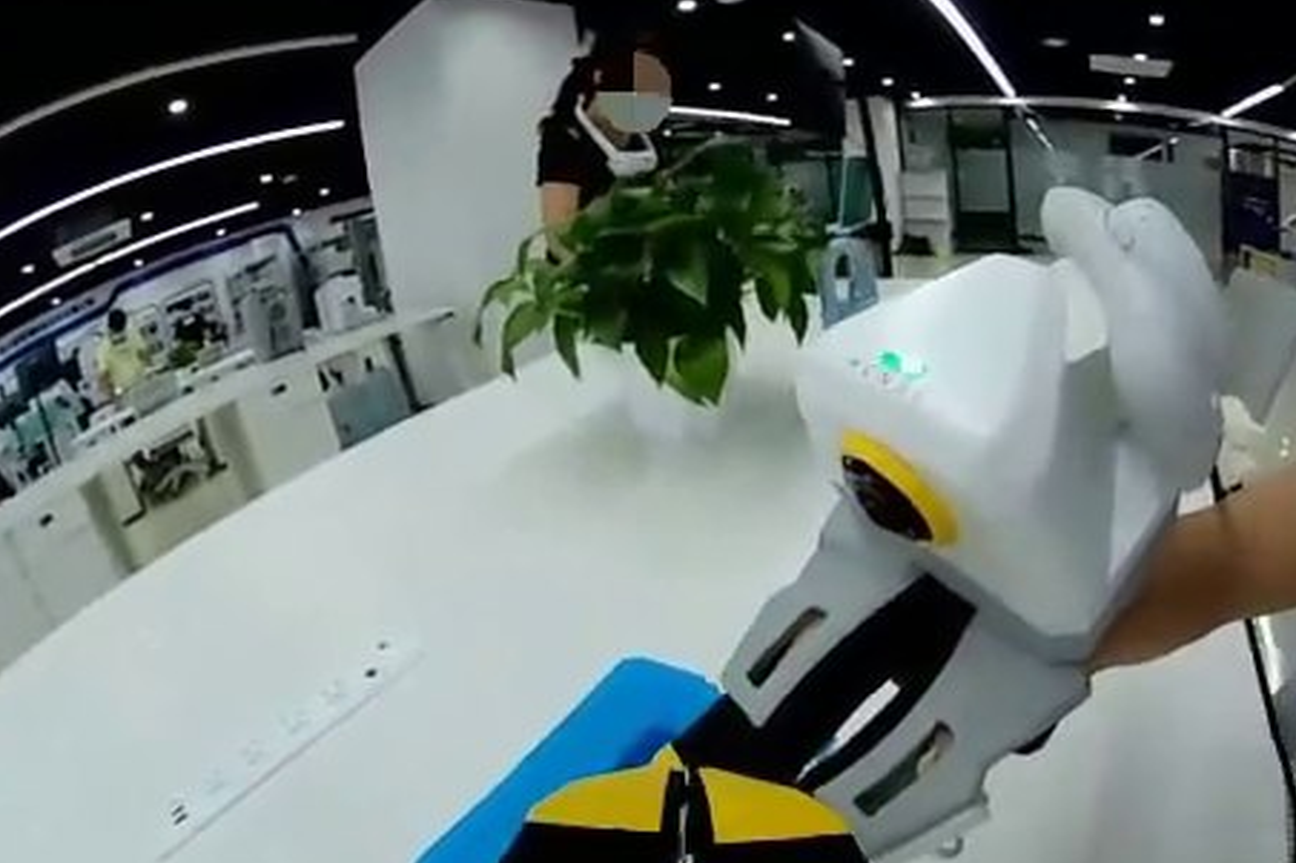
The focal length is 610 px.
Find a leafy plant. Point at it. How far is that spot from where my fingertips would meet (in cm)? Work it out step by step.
Where the fingertips would meet: pixel (704, 750), depth ≈ 11.6 cm
Leafy plant: pixel (649, 273), depth ≈ 57.2 cm
Ahead = object depth - fingertip depth = 57.2 - 11.6 = 45.6 cm
Right of the fingertips ≈ -4.1 cm
Down from the fingertips ≈ -24.8 cm
Distance = √(ahead² + right² + down²) = √(45.6² + (-4.1)² + (-24.8)²) = 52.1 cm
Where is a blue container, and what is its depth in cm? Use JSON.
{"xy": [643, 703], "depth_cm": 31.3}
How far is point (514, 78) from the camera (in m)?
2.672
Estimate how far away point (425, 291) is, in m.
3.105
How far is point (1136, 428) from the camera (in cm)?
8.2
